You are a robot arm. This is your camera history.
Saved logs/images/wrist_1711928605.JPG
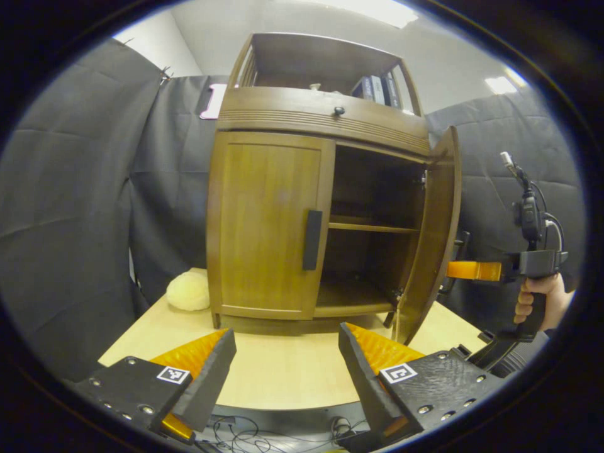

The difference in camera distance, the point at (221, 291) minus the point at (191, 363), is 405 mm.
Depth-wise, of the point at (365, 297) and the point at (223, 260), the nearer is the point at (223, 260).
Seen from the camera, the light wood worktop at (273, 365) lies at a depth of 413 mm.
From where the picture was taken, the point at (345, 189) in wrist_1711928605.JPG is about 813 mm away.
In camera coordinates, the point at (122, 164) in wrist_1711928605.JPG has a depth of 637 mm.
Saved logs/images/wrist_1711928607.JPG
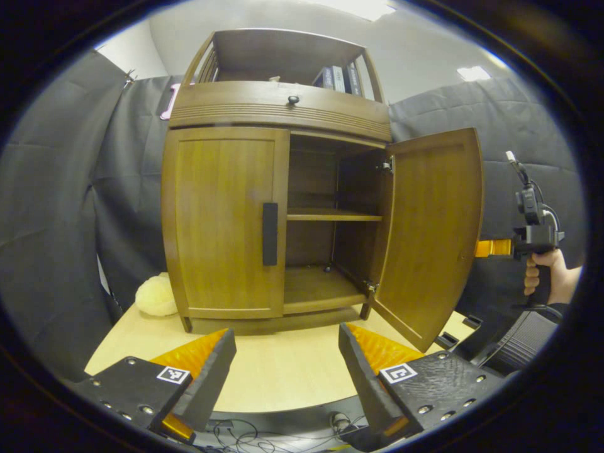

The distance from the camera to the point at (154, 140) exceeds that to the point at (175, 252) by 333 mm.
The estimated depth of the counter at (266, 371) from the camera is 374 mm.
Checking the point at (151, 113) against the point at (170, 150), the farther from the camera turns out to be the point at (151, 113).
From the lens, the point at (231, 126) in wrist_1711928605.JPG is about 412 mm away.
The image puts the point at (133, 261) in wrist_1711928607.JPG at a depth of 757 mm.
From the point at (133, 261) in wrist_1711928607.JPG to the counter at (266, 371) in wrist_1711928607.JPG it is 895 mm.
